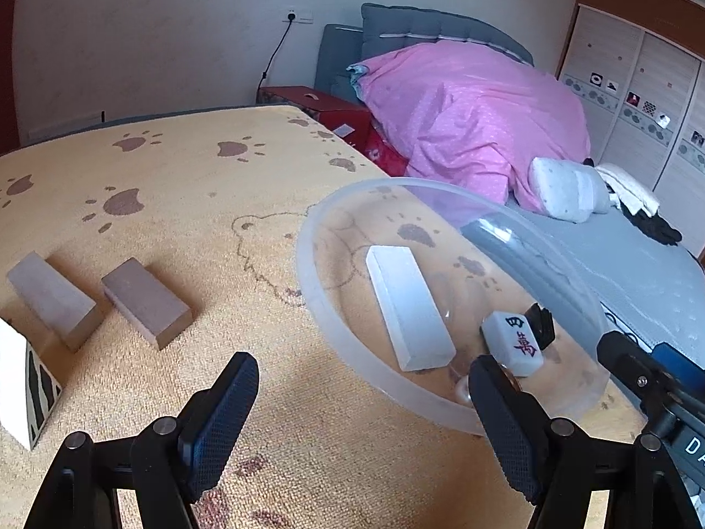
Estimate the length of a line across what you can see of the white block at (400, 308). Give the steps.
True size ≈ 3.3 cm
Edge pixels: (382, 314), (432, 298)
Size in the image = sqrt((432 - 382)^2 + (314 - 298)^2) = 52 px
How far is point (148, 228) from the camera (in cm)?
21.9
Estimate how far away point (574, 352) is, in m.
0.219
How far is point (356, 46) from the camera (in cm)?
148.3
